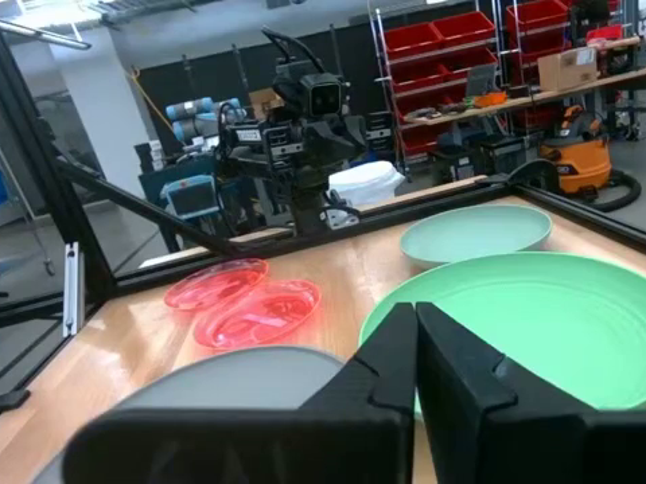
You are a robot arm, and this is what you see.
camera fixed. does the large green plate at (590, 324) move left or right to get centred horizontally?
(1) left (2) right
(1)
Which way do you shift the gripper sideways to widen the gap between it and the large grey plate at (267, 377)?
(1) left (2) right
(2)
